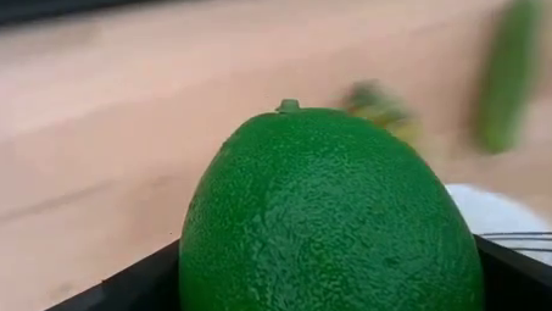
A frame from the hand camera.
1. What's the z-distance of point (x=478, y=140) from the camera? (in m)
0.369 metres
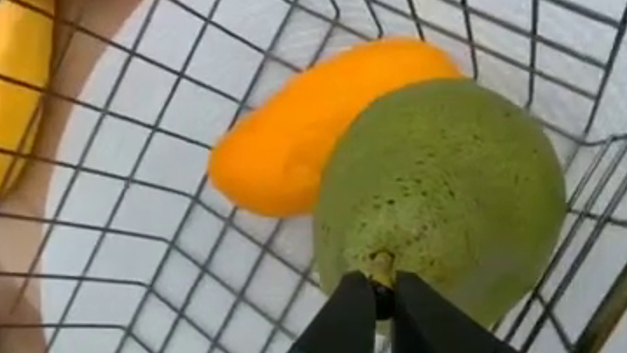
2. What's the z-distance of point (x=582, y=182) from the camera? (in m)
0.225 metres
